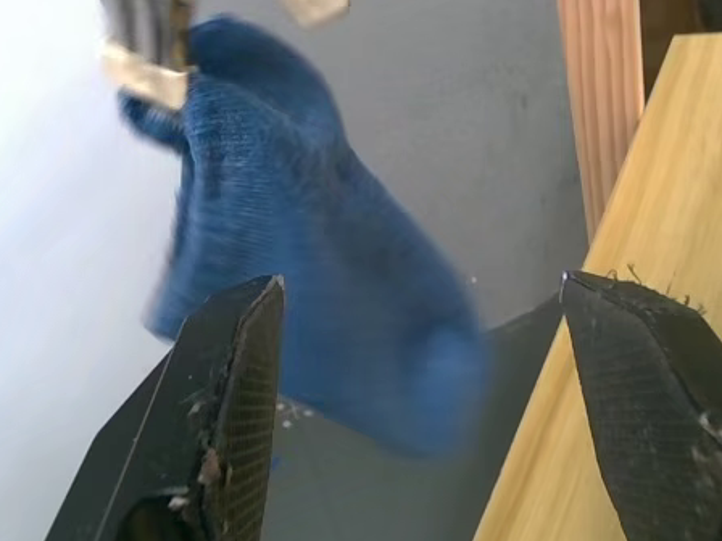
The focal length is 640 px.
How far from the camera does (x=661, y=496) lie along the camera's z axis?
0.073 meters

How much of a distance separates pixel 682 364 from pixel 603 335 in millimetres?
19

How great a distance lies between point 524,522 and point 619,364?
0.615 ft

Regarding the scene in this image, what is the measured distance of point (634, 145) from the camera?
376 millimetres

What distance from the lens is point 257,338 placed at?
3.21 inches

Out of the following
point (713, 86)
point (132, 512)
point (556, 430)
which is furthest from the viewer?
point (713, 86)

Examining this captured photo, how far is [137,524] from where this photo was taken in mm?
59

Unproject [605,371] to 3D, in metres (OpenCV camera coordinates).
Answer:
(0.034, 0.014, 0.088)

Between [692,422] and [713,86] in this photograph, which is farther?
[713,86]

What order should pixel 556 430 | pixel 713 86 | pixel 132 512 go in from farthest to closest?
pixel 713 86, pixel 556 430, pixel 132 512

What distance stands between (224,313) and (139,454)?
2.2 centimetres

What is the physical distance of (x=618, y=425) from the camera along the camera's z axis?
0.276 ft

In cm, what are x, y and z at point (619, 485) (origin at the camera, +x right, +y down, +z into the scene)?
(3.4, 2.8, 8.4)

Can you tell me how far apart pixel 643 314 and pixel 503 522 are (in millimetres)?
196

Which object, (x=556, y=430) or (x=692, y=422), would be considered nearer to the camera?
(x=692, y=422)

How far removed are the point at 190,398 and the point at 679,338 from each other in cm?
5.6

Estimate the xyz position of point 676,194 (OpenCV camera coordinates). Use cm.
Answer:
(17.0, -4.2, 33.8)

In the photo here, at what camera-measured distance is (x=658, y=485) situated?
0.073 meters

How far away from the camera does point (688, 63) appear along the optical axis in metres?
0.414

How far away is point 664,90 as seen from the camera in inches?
15.88

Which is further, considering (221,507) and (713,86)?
(713,86)

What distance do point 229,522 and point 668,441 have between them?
48 millimetres

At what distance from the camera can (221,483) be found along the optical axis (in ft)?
0.217
